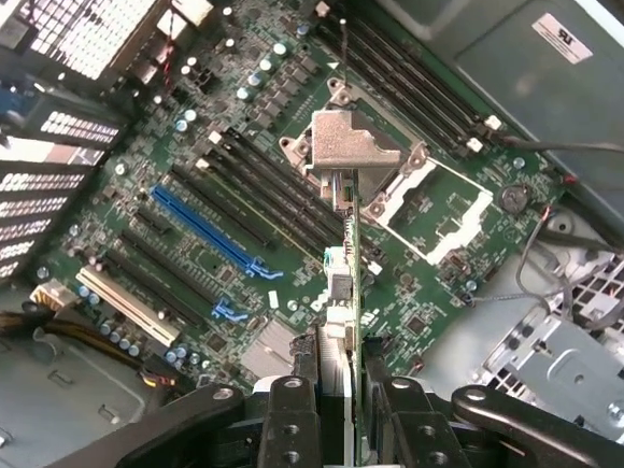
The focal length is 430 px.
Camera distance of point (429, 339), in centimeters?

33.8 cm

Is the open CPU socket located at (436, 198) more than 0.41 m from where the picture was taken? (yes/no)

no

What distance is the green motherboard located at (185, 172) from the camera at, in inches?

12.4 in

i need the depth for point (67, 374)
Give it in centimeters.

27.9 cm

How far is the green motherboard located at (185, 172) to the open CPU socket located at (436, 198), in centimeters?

19.0 cm

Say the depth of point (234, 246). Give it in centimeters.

31.7 cm

